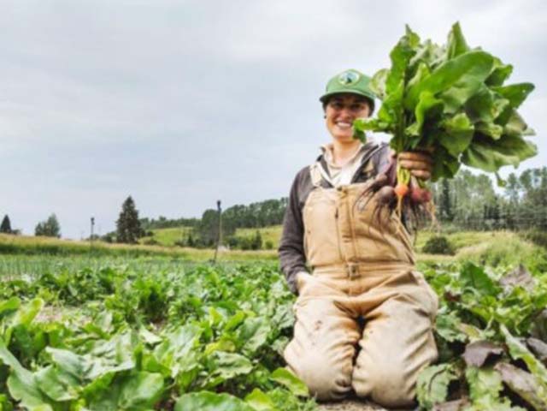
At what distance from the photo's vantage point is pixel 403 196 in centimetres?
315

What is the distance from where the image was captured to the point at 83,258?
1770 centimetres

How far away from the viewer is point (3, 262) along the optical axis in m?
10.4

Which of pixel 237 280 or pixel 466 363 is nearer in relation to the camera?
pixel 466 363

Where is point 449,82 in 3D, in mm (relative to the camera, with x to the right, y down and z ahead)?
(810, -566, 2785)

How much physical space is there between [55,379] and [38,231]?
227ft

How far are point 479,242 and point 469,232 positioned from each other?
10.7 m

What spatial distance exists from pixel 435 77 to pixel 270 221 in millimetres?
63153

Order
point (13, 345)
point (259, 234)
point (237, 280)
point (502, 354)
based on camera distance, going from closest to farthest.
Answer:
point (13, 345) → point (502, 354) → point (237, 280) → point (259, 234)

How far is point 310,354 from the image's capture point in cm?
350

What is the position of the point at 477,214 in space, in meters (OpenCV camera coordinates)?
(17.52, 0.77, 51.88)

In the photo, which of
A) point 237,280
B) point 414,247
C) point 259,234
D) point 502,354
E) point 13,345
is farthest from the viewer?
point 259,234

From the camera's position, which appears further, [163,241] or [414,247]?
[163,241]

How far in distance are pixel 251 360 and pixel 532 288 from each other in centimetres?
209

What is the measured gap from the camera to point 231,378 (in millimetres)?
3104

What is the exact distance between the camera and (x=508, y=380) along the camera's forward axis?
288 centimetres

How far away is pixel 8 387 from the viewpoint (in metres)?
2.34

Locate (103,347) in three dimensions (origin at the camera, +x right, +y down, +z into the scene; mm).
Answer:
(-748, 623, 2660)

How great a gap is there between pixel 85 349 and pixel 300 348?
4.53ft

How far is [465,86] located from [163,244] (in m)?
51.1

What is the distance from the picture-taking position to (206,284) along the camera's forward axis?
6.57 m

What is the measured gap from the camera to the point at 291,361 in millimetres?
3570
